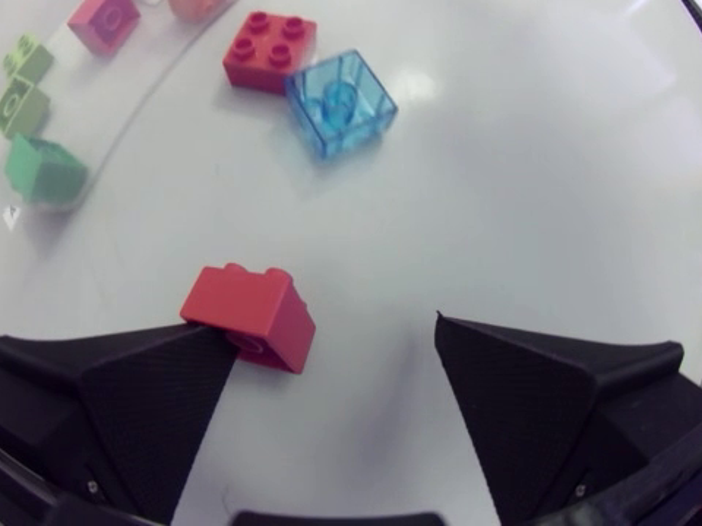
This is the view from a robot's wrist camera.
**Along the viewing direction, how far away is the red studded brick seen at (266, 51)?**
I'd estimate 11.1 cm.

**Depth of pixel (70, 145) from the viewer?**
I'd estimate 11.7 cm.

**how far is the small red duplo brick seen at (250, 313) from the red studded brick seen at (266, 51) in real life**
Estimated: 10.2 cm.

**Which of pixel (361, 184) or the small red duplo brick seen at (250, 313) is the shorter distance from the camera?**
The small red duplo brick seen at (250, 313) is nearer.

